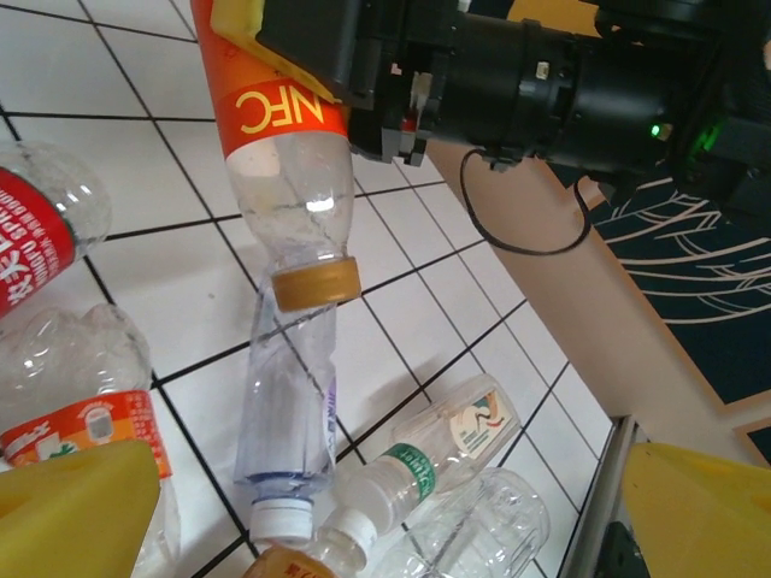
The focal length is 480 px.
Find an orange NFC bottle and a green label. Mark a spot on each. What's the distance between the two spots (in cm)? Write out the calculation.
Orange NFC bottle: at (282, 135), depth ≈ 19.6 cm
Green label: at (411, 456), depth ≈ 31.0 cm
Difference across the image ≈ 18.2 cm
Depth difference = 31.0 - 19.6 = 11.4 cm
Total distance = √(difference across the image² + depth difference²) = √(18.2² + 11.4²) = 21.5 cm
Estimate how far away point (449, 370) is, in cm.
46.1
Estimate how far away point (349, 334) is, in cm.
39.9
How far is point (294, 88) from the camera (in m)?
0.197
